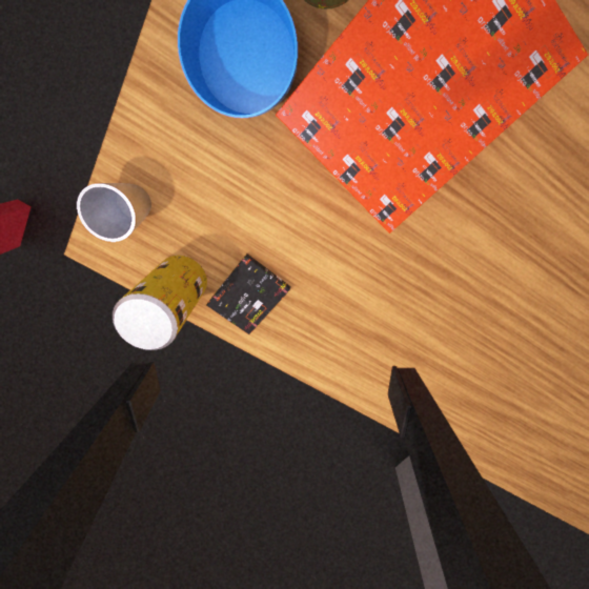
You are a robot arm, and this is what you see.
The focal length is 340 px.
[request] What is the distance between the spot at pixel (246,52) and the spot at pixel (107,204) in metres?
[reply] Roughly 0.224 metres.
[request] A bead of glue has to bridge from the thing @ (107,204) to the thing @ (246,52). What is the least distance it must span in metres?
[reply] Roughly 0.121 metres.
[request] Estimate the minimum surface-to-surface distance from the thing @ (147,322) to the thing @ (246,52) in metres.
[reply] Roughly 0.175 metres.
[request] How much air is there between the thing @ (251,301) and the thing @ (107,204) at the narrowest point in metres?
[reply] Roughly 0.118 metres.
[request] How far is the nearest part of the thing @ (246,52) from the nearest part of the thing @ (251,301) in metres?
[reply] Roughly 0.154 metres.
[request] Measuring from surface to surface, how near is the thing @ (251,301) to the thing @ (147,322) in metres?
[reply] Roughly 0.012 metres.
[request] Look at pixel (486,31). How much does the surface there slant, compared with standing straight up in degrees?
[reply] Roughly 90°.
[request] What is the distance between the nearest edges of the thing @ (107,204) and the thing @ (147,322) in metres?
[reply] Roughly 0.046 metres.
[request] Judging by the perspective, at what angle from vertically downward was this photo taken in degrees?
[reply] Roughly 26°.
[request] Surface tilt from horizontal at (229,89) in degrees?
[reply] Roughly 0°.
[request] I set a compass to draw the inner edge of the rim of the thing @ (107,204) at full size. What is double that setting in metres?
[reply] Roughly 0.055 metres.
